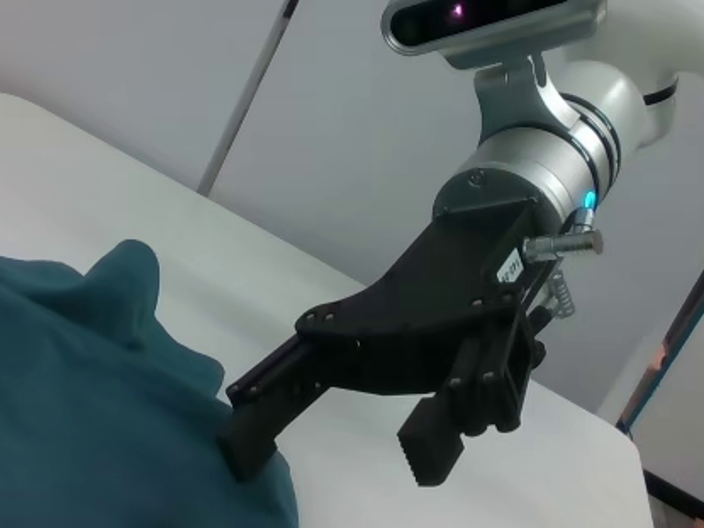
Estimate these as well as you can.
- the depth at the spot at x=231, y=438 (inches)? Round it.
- around 14 inches
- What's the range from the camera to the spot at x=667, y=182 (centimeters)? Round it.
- around 78 centimeters
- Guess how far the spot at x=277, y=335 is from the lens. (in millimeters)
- around 645 millimeters
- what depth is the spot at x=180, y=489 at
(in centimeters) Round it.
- around 44 centimeters
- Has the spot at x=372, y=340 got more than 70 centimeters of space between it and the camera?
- no
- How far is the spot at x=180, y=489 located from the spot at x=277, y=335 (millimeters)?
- around 216 millimeters
